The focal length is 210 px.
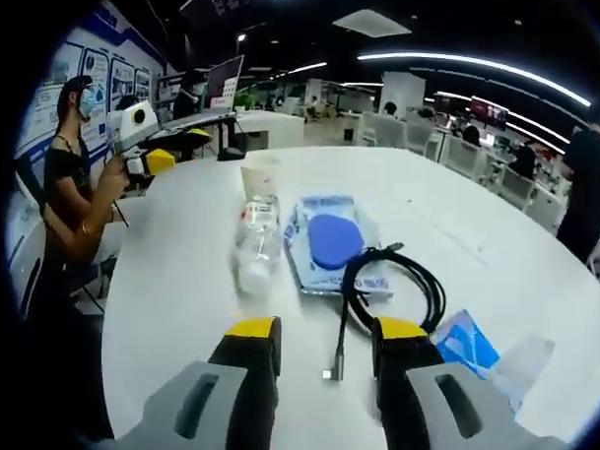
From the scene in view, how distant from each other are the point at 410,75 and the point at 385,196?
189.86 inches

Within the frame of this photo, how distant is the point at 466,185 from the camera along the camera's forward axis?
61.7 cm

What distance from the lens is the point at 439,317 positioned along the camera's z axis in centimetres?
17.9

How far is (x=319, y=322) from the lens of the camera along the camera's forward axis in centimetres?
19.7

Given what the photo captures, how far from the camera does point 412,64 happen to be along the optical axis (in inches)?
125.40

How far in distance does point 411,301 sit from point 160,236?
392 mm

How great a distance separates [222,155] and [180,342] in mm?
606

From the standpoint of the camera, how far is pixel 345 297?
199mm

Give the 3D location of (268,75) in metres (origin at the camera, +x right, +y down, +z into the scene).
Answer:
(-0.934, -3.877, 4.370)

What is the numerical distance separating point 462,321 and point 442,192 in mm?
519

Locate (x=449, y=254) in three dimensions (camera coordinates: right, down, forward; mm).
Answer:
(251, 50, 284)

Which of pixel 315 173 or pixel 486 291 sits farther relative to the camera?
pixel 315 173

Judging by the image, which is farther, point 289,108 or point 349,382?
point 289,108

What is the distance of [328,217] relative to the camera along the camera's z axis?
0.328 metres

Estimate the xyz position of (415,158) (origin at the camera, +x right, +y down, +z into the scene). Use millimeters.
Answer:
(555, -333, 870)

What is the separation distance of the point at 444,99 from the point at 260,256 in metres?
4.736

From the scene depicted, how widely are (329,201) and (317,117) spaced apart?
5.042 m

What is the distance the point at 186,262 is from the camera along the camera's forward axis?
0.259 meters

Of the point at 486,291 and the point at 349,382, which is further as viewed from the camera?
the point at 486,291

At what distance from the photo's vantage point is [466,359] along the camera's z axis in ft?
0.293

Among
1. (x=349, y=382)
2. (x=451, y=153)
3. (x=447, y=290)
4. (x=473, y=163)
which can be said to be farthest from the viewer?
(x=451, y=153)

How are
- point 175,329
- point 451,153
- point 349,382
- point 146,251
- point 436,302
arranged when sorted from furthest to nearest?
1. point 451,153
2. point 146,251
3. point 436,302
4. point 175,329
5. point 349,382

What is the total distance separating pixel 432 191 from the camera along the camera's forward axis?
0.516 meters
